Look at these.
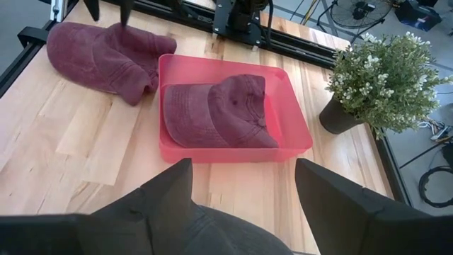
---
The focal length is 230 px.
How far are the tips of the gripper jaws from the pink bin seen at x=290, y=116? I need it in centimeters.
Distance is 35.0 cm.

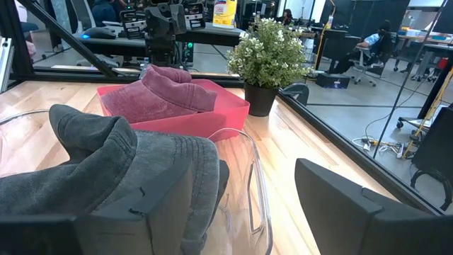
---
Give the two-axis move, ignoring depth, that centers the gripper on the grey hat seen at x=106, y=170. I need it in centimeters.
Needs 10.0 cm left and 3.4 cm down to point at the grey hat seen at x=106, y=170.

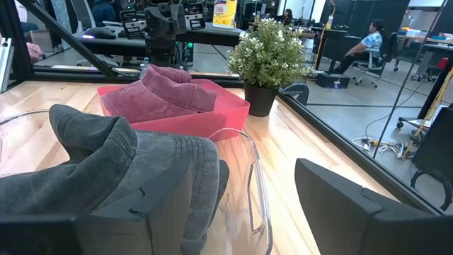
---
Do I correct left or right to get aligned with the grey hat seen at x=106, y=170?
Left, that's it.

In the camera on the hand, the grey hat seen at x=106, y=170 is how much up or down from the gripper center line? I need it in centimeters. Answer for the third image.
The grey hat seen at x=106, y=170 is 3.4 cm down.

